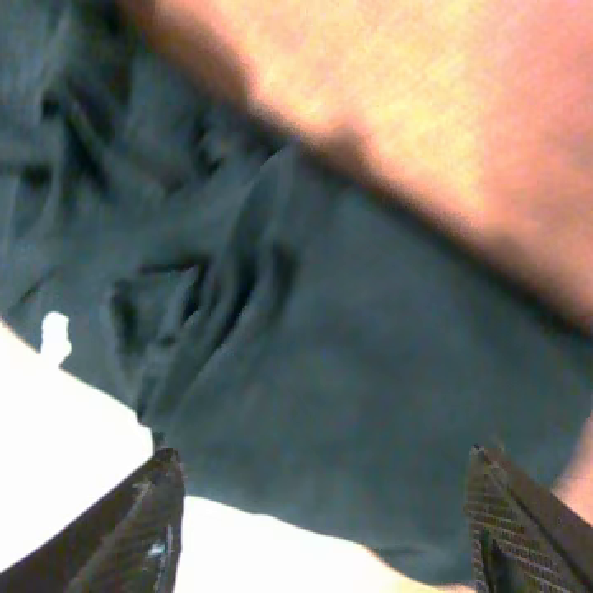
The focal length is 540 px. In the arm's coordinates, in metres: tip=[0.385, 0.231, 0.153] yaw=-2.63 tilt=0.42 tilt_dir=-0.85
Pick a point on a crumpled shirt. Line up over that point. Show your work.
Crumpled shirt: pixel (292, 330)
Spot straight below the gripper: (349, 378)
Gap right in the image ≈ -0.023 m
Gap up in the image ≈ 0.019 m
Image right, in the arm's axes = (cos(yaw), sin(yaw)) = (cos(-2.63), sin(-2.63)) = (-0.872, -0.490)
Image up, in the arm's axes = (-sin(yaw), cos(yaw)) = (0.490, -0.872)
Move = gap right × image right + gap up × image up = -0.023 × (-0.872, -0.490) + 0.019 × (0.490, -0.872) = (0.029, -0.005) m
Target = tip + move = (0.385, 0.231) + (0.029, -0.005) = (0.414, 0.226) m
Distance to move = √(0.029² + (-0.005)²) = 0.029 m
Lined up before moving (within 0.02 m)? 0.029 ≥ 0.02, so no
